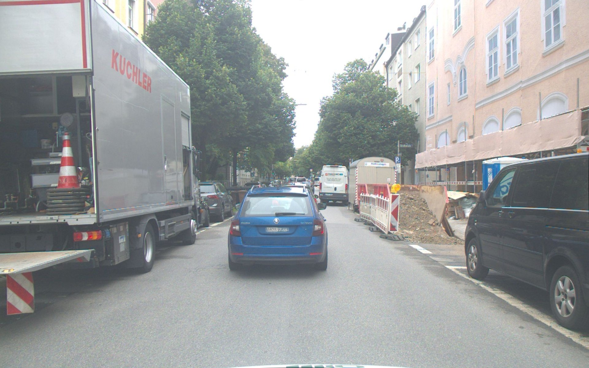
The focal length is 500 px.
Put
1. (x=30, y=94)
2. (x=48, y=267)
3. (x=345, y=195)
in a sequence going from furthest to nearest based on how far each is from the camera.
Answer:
(x=345, y=195), (x=30, y=94), (x=48, y=267)

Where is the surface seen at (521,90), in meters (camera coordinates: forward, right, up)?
(18.82, 8.46, 3.29)

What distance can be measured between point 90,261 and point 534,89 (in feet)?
54.5

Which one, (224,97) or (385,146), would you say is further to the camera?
(385,146)

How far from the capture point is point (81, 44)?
6.16m

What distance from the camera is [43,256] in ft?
18.8

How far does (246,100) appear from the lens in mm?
24828

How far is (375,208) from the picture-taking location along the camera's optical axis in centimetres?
1773

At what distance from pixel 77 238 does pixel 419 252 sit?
7.74 m

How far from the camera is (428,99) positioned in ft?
107

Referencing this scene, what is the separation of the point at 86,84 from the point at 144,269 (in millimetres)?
3226

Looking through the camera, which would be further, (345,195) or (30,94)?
(345,195)

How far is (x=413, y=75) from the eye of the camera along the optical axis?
43.7 m

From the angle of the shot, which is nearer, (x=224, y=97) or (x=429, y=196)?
(x=429, y=196)

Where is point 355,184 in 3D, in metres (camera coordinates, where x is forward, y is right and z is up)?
(26.80, 3.05, -0.17)

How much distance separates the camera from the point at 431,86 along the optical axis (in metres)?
32.0

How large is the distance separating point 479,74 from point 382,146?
1627 cm

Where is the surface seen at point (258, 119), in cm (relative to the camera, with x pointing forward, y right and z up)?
(2911, -243, 342)

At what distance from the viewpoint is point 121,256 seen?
7.60m

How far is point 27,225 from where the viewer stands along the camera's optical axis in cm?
651

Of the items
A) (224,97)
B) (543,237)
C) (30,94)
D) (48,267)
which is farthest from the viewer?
(224,97)

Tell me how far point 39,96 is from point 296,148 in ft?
226

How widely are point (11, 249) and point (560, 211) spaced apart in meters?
7.07
